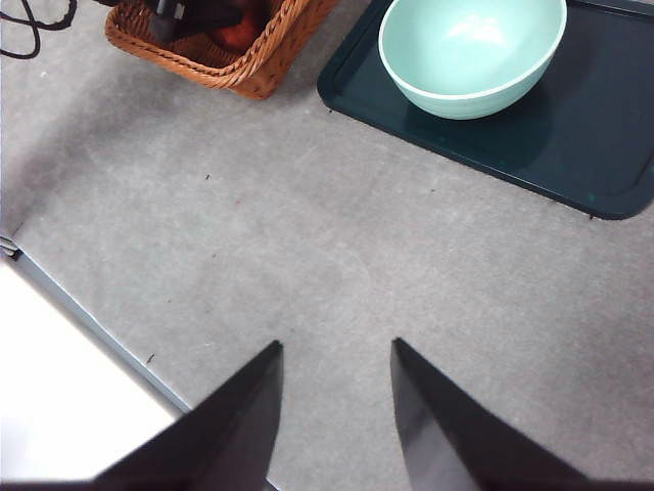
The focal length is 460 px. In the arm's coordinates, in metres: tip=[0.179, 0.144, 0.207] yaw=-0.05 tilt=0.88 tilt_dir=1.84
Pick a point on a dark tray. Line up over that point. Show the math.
Dark tray: at (575, 142)
Going straight down, the gripper lands at: (439, 419)
Error right in the picture ≈ 0.107 m
Error up in the picture ≈ 0.174 m
Picture right, in the arm's axes = (cos(yaw), sin(yaw)) = (cos(-0.05), sin(-0.05)) = (0.999, -0.050)
Picture up, in the arm's axes = (-sin(yaw), cos(yaw)) = (0.050, 0.999)
Move = error right · picture right + error up · picture up = 0.107 · (0.999, -0.050) + 0.174 · (0.050, 0.999) = (0.116, 0.168) m
New position = tip + move = (0.179, 0.144) + (0.116, 0.168) = (0.295, 0.312) m
Length of the move = √(0.116² + 0.168²) = 0.204 m
Lined up before moving (within 0.02 m)? 0.204 ≥ 0.02, so no
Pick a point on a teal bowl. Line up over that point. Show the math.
Teal bowl: at (462, 58)
Going straight down, the gripper lands at: (439, 419)
Error right in the picture ≈ 0.043 m
Error up in the picture ≈ 0.263 m
Picture right, in the arm's axes = (cos(yaw), sin(yaw)) = (cos(-0.05), sin(-0.05)) = (0.999, -0.050)
Picture up, in the arm's axes = (-sin(yaw), cos(yaw)) = (0.050, 0.999)
Move = error right · picture right + error up · picture up = 0.043 · (0.999, -0.050) + 0.263 · (0.050, 0.999) = (0.056, 0.261) m
New position = tip + move = (0.179, 0.144) + (0.056, 0.261) = (0.235, 0.405) m
Length of the move = √(0.056² + 0.261²) = 0.267 m
Lined up before moving (within 0.02 m)? 0.267 ≥ 0.02, so no
